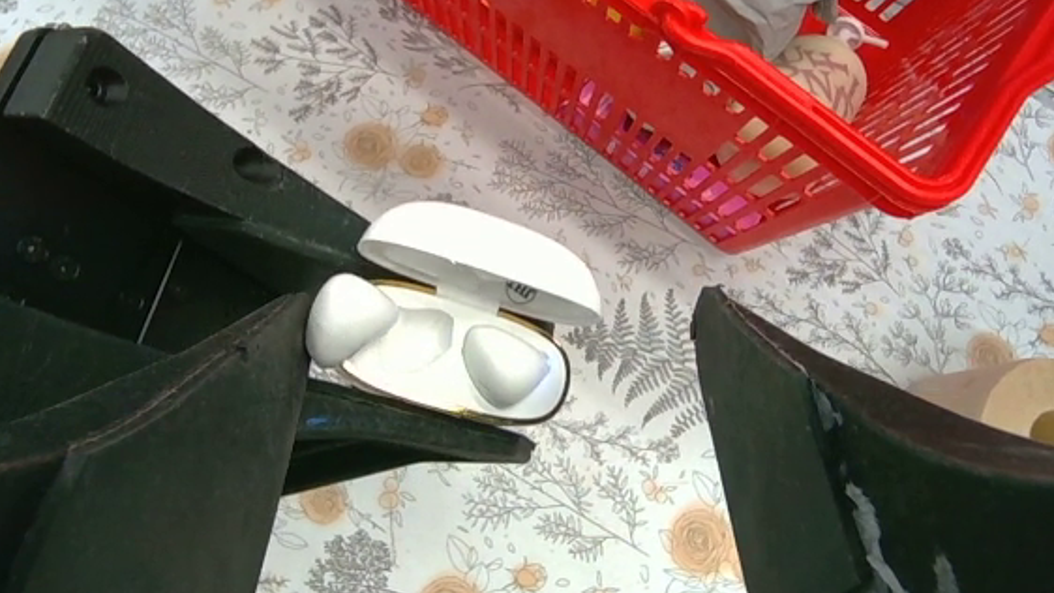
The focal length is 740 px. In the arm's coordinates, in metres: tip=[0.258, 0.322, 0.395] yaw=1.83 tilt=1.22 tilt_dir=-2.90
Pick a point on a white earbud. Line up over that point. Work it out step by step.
White earbud: at (507, 366)
Spot straight below the gripper: (501, 322)
Error right in the image ~ 0.002 m
Error up in the image ~ -0.010 m
Image right, in the arm's axes = (cos(yaw), sin(yaw)) = (cos(1.83), sin(1.83)) = (-0.256, 0.967)
Image up, in the arm's axes = (-sin(yaw), cos(yaw)) = (-0.967, -0.256)
Move = error right * image right + error up * image up = 0.002 * (-0.256, 0.967) + (-0.010) * (-0.967, -0.256) = (0.009, 0.004) m
Goal = tip + move = (0.258, 0.322) + (0.009, 0.004) = (0.267, 0.326) m
Distance to move = sqrt(0.009**2 + 0.004**2) = 0.010 m
Lined up already (within 0.02 m)? 0.010 < 0.02, so yes
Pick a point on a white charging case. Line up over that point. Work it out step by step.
White charging case: at (486, 269)
Spot straight below the gripper: (501, 322)
Error right in the image ~ -0.003 m
Error up in the image ~ 0.007 m
Image right, in the arm's axes = (cos(yaw), sin(yaw)) = (cos(1.83), sin(1.83)) = (-0.256, 0.967)
Image up, in the arm's axes = (-sin(yaw), cos(yaw)) = (-0.967, -0.256)
Move = error right * image right + error up * image up = -0.003 * (-0.256, 0.967) + 0.007 * (-0.967, -0.256) = (-0.006, -0.005) m
Goal = tip + move = (0.258, 0.322) + (-0.006, -0.005) = (0.252, 0.317) m
Distance to move = sqrt((-0.006)**2 + (-0.005)**2) = 0.008 m
Lined up already (within 0.02 m)? 0.008 < 0.02, so yes
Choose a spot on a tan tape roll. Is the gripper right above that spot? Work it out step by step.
Tan tape roll: at (1045, 400)
Spot straight below the gripper: (501, 322)
Error right in the image ~ 0.336 m
Error up in the image ~ 0.014 m (as if seen from straight overhead; perspective puts the point's pixel below the landing spot)
Image right, in the arm's axes = (cos(yaw), sin(yaw)) = (cos(1.83), sin(1.83)) = (-0.256, 0.967)
Image up, in the arm's axes = (-sin(yaw), cos(yaw)) = (-0.967, -0.256)
Move = error right * image right + error up * image up = 0.336 * (-0.256, 0.967) + 0.014 * (-0.967, -0.256) = (-0.100, 0.321) m
Goal = tip + move = (0.258, 0.322) + (-0.100, 0.321) = (0.158, 0.643) m
Distance to move = sqrt((-0.100)**2 + 0.321**2) = 0.336 m
Lined up (within 0.02 m)? 0.336 >= 0.02, so no
